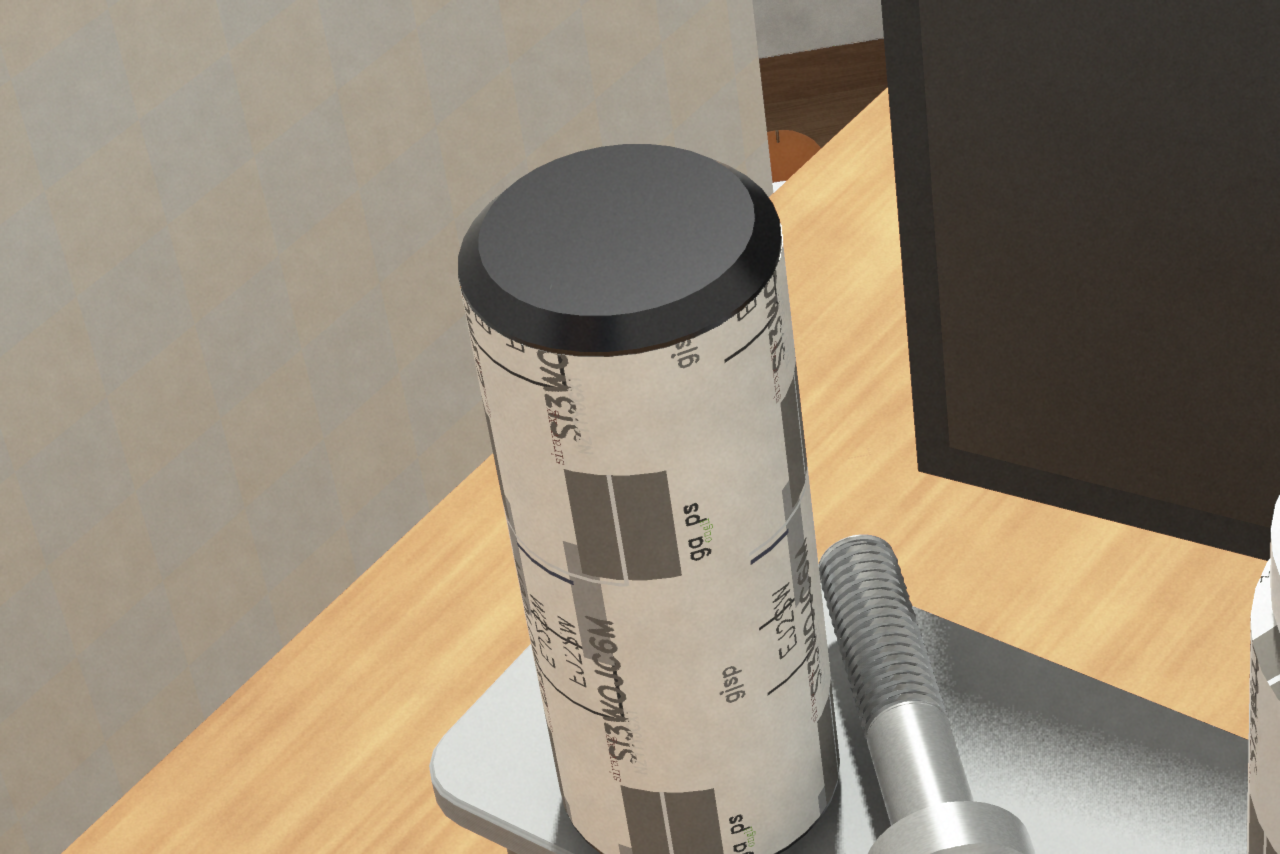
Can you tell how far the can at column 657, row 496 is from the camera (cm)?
50.7 centimetres
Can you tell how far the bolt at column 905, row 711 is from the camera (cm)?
56.8 centimetres
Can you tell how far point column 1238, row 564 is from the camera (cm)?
84.9 centimetres
